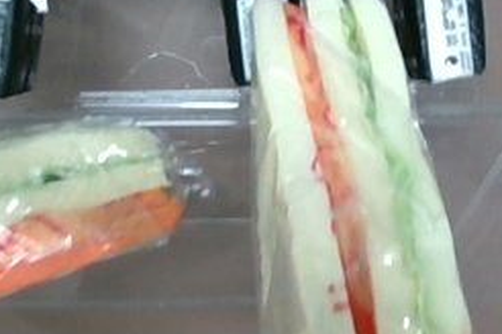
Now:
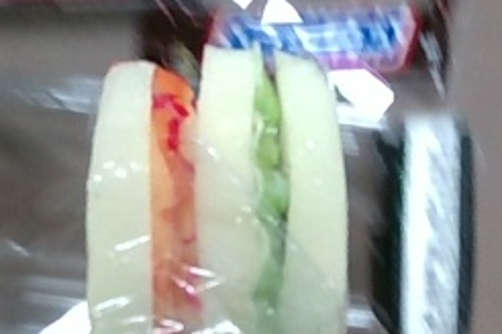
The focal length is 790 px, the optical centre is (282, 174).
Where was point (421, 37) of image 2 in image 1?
out of view
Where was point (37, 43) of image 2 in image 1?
out of view
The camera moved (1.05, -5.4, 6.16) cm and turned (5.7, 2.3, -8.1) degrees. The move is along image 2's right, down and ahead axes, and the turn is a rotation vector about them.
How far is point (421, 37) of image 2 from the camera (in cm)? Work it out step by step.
Same point in image 1: out of view, so can't triangulate
Estimated depth ≈ 35.3 cm
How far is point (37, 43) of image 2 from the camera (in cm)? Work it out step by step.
Same point in image 1: out of view, so can't triangulate
Estimated depth ≈ 38.8 cm
